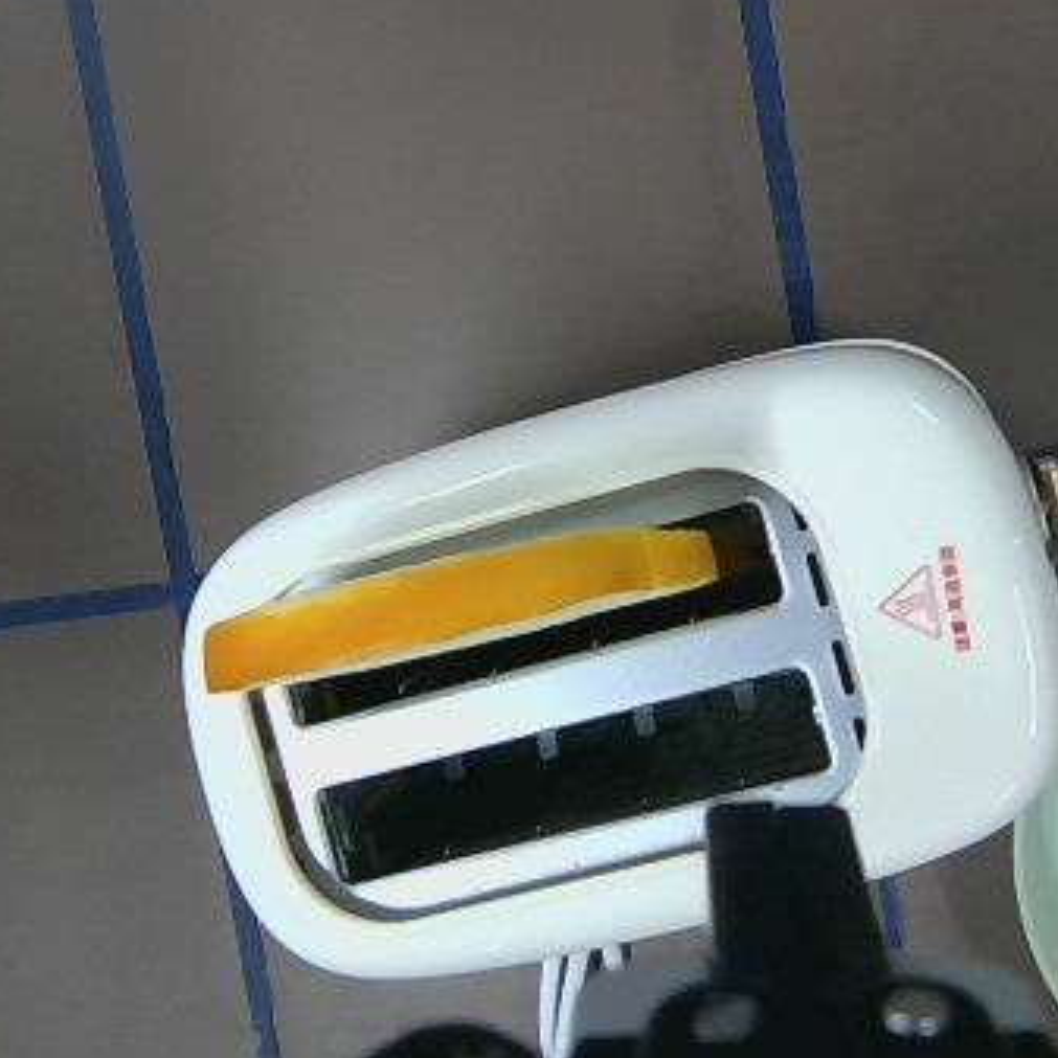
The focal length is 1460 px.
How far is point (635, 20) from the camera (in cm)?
50.7
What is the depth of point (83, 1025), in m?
0.571
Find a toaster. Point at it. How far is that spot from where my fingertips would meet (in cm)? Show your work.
Where the fingertips would meet: pixel (776, 893), depth: about 16.0 cm
Toaster: pixel (485, 805), depth: about 39.7 cm
Forward = object depth - fingertip depth = 39.7 - 16.0 = 23.7 cm
Right of the fingertips: about -6.2 cm
Down from the fingertips: about 6.1 cm
Total distance = sqrt(forward^2 + right^2 + down^2) = sqrt(23.7^2 + (-6.2)^2 + 6.1^2) = 25.2 cm
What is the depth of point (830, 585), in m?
0.348
